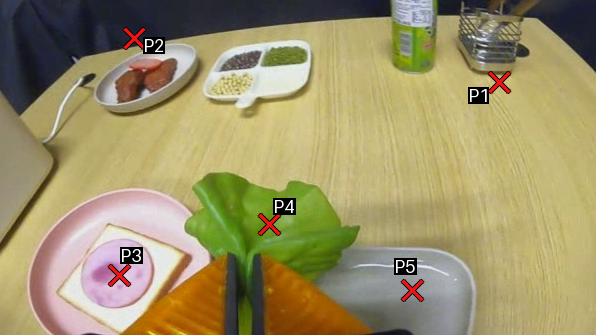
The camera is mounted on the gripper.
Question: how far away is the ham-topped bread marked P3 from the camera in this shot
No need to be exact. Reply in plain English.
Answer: 24 cm from the camera.

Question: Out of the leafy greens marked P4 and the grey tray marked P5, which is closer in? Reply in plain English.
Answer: Going with the leafy greens.

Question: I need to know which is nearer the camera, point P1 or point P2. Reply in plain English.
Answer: Point P1 is closest.

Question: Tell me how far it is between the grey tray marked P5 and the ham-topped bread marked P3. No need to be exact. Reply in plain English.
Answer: That's roughly 24 cm.

